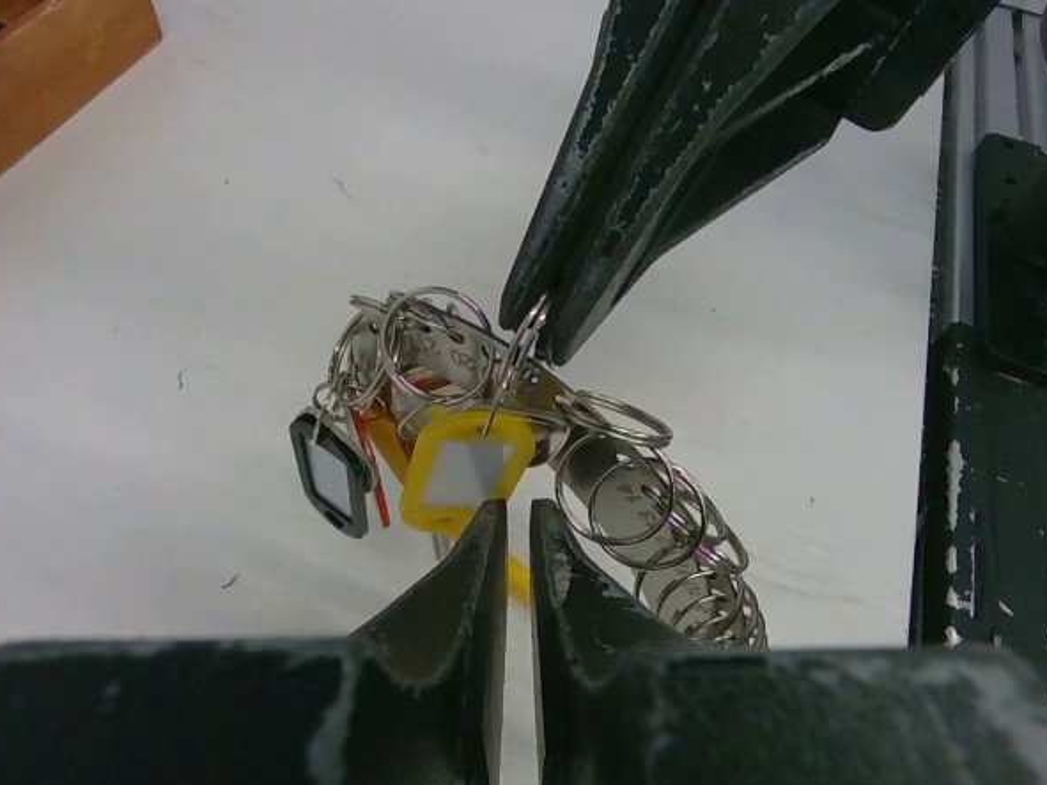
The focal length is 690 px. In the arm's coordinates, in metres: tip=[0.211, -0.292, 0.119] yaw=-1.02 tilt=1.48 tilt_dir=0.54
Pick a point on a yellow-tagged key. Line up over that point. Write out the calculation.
Yellow-tagged key: at (459, 470)
Going straight down, the gripper lands at: (517, 513)
Error right in the image ≈ -0.013 m
Error up in the image ≈ 0.001 m
Image right, in the arm's axes = (cos(yaw), sin(yaw)) = (cos(-1.02), sin(-1.02)) = (0.523, -0.852)
Image up, in the arm's axes = (-sin(yaw), cos(yaw)) = (0.852, 0.523)
Move = error right × image right + error up × image up = -0.013 × (0.523, -0.852) + 0.001 × (0.852, 0.523) = (-0.006, 0.012) m
Target = tip + move = (0.211, -0.292) + (-0.006, 0.012) = (0.205, -0.280) m
Length of the move = √((-0.006)² + 0.012²) = 0.013 m
Lined up already (within 0.02 m)? 0.013 < 0.02, so yes
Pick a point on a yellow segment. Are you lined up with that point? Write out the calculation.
Yellow segment: at (381, 429)
Going straight down, the gripper lands at: (517, 513)
Error right in the image ≈ -0.029 m
Error up in the image ≈ 0.012 m
Image right, in the arm's axes = (cos(yaw), sin(yaw)) = (cos(-1.02), sin(-1.02)) = (0.523, -0.852)
Image up, in the arm's axes = (-sin(yaw), cos(yaw)) = (0.852, 0.523)
Move = error right × image right + error up × image up = -0.029 × (0.523, -0.852) + 0.012 × (0.852, 0.523) = (-0.005, 0.031) m
Target = tip + move = (0.211, -0.292) + (-0.005, 0.031) = (0.206, -0.261) m
Length of the move = √((-0.005)² + 0.031²) = 0.031 m
Lined up (within 0.02 m)? 0.031 ≥ 0.02, so no
